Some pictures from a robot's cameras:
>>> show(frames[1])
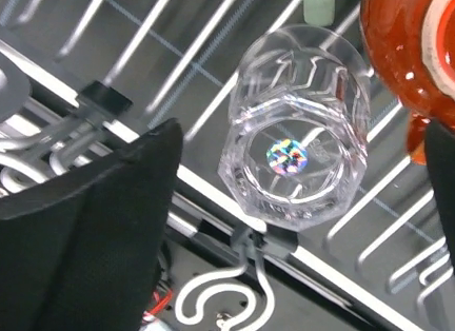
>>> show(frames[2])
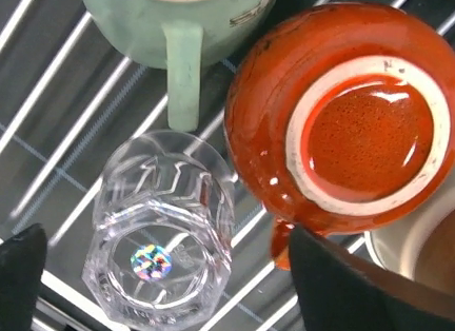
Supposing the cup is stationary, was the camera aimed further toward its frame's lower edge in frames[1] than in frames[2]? Yes
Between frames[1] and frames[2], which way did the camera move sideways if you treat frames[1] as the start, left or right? Right
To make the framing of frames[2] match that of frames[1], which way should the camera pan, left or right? Left
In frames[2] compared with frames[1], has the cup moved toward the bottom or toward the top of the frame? Toward the bottom
